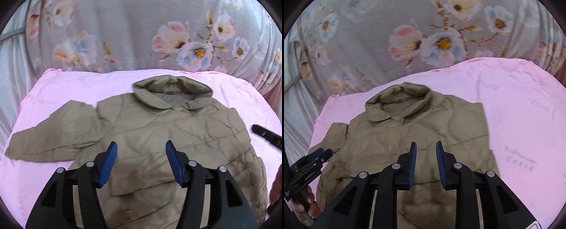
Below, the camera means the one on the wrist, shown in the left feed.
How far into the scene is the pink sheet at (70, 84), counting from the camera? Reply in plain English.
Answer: Depth: 38.1 centimeters.
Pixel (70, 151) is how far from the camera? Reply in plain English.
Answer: The depth is 20.0 centimeters.
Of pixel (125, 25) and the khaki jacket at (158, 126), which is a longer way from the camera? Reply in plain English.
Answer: Pixel (125, 25) is further away.
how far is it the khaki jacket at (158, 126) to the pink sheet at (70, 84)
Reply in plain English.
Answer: Approximately 39.8 centimeters.
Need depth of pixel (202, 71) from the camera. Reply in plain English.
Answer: 52.8 centimeters, roughly.
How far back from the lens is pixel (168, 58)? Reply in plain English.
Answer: The depth is 47.8 centimeters.
